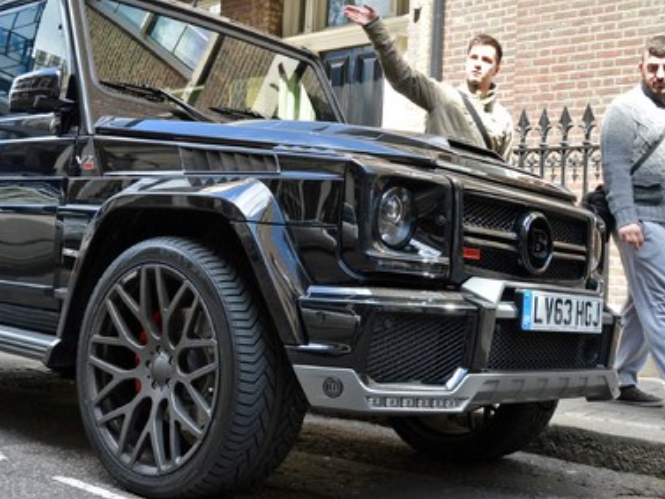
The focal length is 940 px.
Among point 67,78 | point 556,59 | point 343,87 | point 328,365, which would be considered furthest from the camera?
point 343,87

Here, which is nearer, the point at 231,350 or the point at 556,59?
the point at 231,350

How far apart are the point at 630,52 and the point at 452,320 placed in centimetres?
653

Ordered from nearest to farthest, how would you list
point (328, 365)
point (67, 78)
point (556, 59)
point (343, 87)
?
point (328, 365) → point (67, 78) → point (556, 59) → point (343, 87)

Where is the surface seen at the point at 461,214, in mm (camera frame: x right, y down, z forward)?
(402, -112, 3017)

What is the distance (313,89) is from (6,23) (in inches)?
61.1

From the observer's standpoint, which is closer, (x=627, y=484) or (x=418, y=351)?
(x=418, y=351)

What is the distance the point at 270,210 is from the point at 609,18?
6783mm

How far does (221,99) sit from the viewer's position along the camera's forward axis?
13.7 ft

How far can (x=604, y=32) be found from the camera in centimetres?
882

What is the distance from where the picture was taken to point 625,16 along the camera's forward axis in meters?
8.74

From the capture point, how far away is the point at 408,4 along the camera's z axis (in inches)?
422

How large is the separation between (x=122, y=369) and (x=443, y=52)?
24.6 ft

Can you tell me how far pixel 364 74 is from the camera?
1094 cm

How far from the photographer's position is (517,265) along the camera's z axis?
130 inches

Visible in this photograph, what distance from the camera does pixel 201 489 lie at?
2.98m

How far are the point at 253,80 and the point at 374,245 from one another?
1.91 meters

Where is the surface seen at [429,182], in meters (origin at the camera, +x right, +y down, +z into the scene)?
(0.30, -0.21, 2.97)

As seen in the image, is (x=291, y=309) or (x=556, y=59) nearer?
(x=291, y=309)

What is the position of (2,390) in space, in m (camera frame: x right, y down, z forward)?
(-1.99, 0.86, 5.56)

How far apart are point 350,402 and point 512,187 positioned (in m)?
1.10

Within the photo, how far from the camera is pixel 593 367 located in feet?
11.6

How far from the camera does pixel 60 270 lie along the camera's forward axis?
11.7ft
